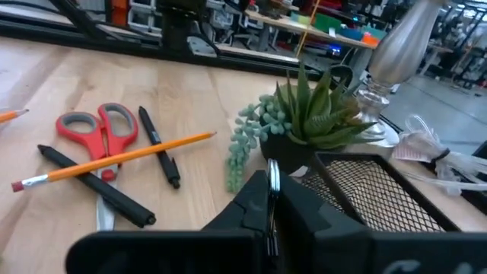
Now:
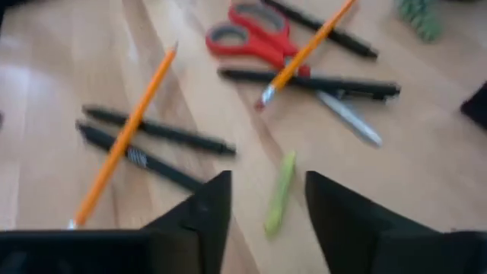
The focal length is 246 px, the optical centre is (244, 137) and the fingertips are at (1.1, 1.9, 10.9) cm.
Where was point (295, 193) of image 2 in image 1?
out of view
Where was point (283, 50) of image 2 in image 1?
[107, 152]
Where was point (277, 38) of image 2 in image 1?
[112, 141]
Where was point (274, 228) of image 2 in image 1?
out of view
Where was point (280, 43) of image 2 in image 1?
[109, 146]
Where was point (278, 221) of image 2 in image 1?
out of view
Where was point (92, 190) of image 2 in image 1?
out of view
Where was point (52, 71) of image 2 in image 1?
out of view
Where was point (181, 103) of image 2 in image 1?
out of view
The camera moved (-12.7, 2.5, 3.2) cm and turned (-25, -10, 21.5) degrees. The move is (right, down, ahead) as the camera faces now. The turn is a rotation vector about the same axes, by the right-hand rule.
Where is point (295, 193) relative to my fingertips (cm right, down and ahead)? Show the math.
Same point in image 1: out of view, so can't triangulate
Depth ≈ 15.4 cm
Right of the camera = (x − centre x) × depth ÷ focal length = (295 − 244) × 15.4 ÷ 246 = 3.2 cm
Down from the camera = (y − centre y) × depth ÷ focal length = (193 − 137) × 15.4 ÷ 246 = 3.5 cm
From the fingertips = (right, down, depth) − fingertips = (3.2, 3.5, 15.4) − (1.1, 1.9, 10.9) = (2.1, 1.6, 4.5) cm
Between the fingers? no
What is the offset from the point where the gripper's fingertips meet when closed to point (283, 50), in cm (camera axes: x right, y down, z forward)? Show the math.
Same point in image 1: (107, 152)
Lens distortion: small
Corrected for the turn = (107, 152) rotated by (25, 10, -21.5) degrees = (150, 87)
Disparity in x = 150 − 283 = -133 px
Pixels from centre = 150 − 244 = -94 px
Depth = (focal length × move right − pixels from centre × move ahead) ÷ disparity = (246 × (-12.7) − (-94) × 3.2) ÷ (-133) = (-3124.2 − (-300.8)) ÷ (-133) = -2823.4 ÷ (-133) = 21.2 cm
Right of the camera = (x − centre x) × depth ÷ focal length = (283 − 244) × 21.2 ÷ 246 = 3.4 cm
Down from the camera = (y − centre y) × depth ÷ focal length = (50 − 137) × 21.2 ÷ 246 = -7.5 cm
From the fingertips = (right, down, depth) − fingertips = (3.4, -7.5, 21.2) − (1.1, 1.9, 10.9) = (2.3, -9.4, 10.3) cm
Between the fingers? no
